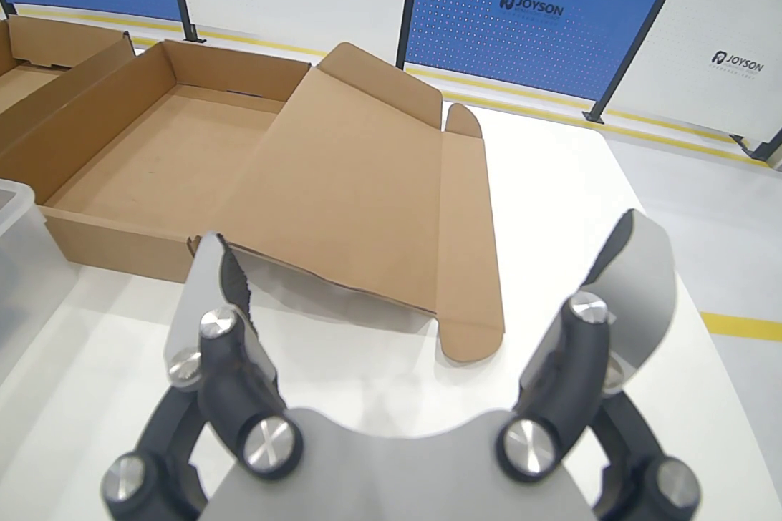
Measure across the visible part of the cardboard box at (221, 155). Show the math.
Actual span: about 48.1 cm
Opposite edges: (54, 112), (492, 225)
Apparent span = sqrt((492 - 54)^2 + (225 - 112)^2) = 452 px
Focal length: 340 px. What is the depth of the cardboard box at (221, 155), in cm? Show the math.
Depth = focal length * actual span / apparent span = 340 * 48.1 / 452 = 36.2 cm
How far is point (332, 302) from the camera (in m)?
0.305
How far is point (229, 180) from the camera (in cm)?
38.2
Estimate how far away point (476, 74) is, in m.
2.385
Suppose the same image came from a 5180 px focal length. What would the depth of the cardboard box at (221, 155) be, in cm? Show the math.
Depth = focal length * actual span / apparent span = 5180 * 48.1 / 452 = 551.2 cm
